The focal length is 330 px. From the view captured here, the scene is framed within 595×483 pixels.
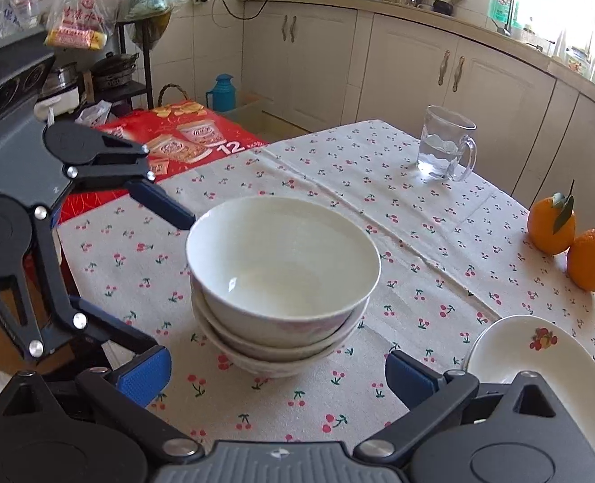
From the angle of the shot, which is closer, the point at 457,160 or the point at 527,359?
the point at 527,359

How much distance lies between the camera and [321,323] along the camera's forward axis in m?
0.15

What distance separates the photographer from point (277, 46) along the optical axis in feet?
5.02

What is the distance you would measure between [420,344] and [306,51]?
5.058ft

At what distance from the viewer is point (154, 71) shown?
56.75 inches

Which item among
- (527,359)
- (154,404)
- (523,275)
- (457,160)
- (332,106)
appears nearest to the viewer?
(154,404)

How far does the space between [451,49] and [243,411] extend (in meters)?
1.25

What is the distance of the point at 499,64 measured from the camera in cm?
84.9

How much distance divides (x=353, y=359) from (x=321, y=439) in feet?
0.22

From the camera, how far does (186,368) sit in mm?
213

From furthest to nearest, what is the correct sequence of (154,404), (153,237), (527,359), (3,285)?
(153,237) → (527,359) → (154,404) → (3,285)

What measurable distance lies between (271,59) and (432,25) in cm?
92.9

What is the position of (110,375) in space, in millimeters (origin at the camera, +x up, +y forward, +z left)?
(-43, 90, 61)

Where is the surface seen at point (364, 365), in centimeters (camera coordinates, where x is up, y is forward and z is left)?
(-9.1, 23.2, -5.0)

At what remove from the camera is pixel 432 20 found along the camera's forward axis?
0.92m

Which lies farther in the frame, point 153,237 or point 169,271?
point 153,237

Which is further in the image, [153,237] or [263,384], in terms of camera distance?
[153,237]

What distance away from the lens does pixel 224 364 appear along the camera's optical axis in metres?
0.22

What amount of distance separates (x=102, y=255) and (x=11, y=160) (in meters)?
0.17

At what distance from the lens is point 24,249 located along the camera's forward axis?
0.12 metres

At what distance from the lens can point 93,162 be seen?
0.618 ft

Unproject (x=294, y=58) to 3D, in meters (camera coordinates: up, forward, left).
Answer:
(0.919, 1.496, 0.004)

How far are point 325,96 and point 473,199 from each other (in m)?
1.21
